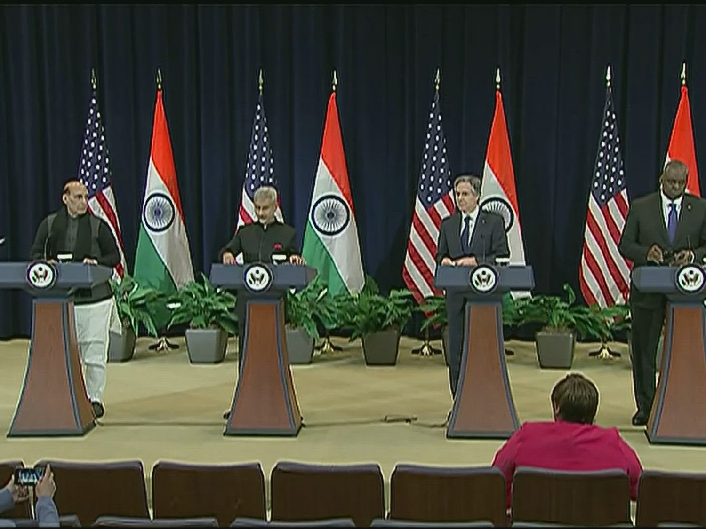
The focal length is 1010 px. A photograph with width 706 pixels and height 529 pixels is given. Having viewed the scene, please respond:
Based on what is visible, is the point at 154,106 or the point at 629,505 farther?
the point at 154,106

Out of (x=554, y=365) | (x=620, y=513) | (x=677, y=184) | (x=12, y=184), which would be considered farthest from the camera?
(x=12, y=184)

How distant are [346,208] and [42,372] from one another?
3690mm

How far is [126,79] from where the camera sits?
9475 mm

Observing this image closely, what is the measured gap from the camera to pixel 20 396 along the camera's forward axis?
6.23 metres

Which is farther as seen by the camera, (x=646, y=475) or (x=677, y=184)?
(x=677, y=184)

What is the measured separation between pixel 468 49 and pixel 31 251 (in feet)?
15.7

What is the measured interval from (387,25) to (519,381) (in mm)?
3695

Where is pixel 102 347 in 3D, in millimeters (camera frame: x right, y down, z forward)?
(-1486, 491, 6020)

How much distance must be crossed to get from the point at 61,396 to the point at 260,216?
1.55 metres

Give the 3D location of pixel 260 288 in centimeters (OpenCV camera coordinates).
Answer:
(-50, 13, 550)

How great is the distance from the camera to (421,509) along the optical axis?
3.32 metres

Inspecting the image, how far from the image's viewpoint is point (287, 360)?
18.6 feet

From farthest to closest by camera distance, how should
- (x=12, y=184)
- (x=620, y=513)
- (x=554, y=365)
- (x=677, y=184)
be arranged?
1. (x=12, y=184)
2. (x=554, y=365)
3. (x=677, y=184)
4. (x=620, y=513)

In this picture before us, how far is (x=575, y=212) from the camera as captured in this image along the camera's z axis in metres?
9.14

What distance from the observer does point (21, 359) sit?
27.9 feet

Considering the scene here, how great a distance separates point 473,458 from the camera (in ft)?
16.8

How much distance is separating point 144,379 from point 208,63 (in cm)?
332

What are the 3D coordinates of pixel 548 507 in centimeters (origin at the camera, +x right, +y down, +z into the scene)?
(63, 78, 324)

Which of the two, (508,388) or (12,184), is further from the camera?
(12,184)

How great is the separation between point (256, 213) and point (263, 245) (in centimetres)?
20

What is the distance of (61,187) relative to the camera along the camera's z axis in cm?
954

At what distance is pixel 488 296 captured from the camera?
545 centimetres
